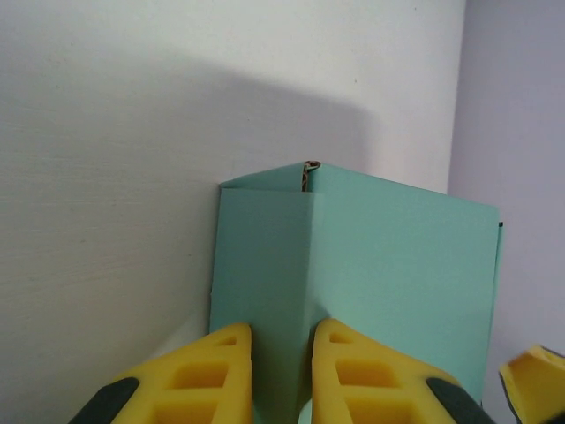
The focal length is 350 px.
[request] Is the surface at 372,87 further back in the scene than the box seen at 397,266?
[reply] Yes.
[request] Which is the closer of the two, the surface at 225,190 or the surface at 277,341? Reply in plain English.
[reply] Between the surface at 277,341 and the surface at 225,190, the nearer to the camera turns out to be the surface at 277,341.
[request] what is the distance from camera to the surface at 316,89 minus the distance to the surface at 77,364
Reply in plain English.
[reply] Taking the surface at 77,364 as the reference, the surface at 316,89 is farther away by 0.085 m.
